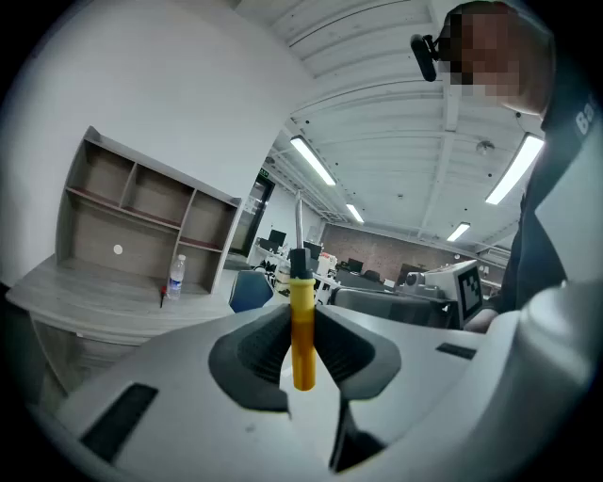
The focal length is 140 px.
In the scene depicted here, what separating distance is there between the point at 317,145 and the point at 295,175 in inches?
42.22

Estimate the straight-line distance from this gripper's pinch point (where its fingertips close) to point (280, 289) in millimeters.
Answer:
3220

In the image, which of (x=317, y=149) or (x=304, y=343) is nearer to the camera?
(x=304, y=343)

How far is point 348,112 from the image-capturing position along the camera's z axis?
1340 mm

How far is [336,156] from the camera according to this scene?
2276mm

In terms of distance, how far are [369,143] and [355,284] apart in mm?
2156

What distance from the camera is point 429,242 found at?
3541 millimetres

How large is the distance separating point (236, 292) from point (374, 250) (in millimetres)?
4495

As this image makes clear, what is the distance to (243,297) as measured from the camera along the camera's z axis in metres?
1.055

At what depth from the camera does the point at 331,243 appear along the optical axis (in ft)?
17.146

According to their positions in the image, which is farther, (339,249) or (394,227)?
(339,249)

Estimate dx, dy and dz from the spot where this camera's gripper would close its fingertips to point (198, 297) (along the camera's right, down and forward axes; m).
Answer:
(-0.573, 0.263, 0.532)

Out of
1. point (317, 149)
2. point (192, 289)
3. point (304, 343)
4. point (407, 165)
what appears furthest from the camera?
point (317, 149)

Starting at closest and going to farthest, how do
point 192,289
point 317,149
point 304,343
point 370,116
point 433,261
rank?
point 304,343
point 192,289
point 370,116
point 317,149
point 433,261

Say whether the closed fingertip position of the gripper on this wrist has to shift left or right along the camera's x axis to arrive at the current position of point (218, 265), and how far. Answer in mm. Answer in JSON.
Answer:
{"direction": "left", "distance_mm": 493}

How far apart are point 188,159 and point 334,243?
4950 millimetres

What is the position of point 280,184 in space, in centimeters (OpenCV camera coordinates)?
(-64.6, -163.8, 401.9)

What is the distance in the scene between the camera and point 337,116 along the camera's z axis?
145.0 cm

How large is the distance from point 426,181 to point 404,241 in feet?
8.881

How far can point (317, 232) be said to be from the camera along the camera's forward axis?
200.51 inches

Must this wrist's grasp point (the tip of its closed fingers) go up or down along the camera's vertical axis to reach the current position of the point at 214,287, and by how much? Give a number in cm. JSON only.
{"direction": "down", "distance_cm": 23.6}

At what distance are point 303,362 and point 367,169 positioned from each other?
2.823 m

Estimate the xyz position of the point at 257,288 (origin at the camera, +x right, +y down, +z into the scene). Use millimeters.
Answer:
(-396, 441, 1196)

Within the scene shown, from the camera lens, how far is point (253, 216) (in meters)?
3.737

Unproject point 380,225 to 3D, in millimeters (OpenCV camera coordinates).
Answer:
(2527, -446, 4253)

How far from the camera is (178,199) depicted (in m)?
0.602

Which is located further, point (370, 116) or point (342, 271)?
point (342, 271)
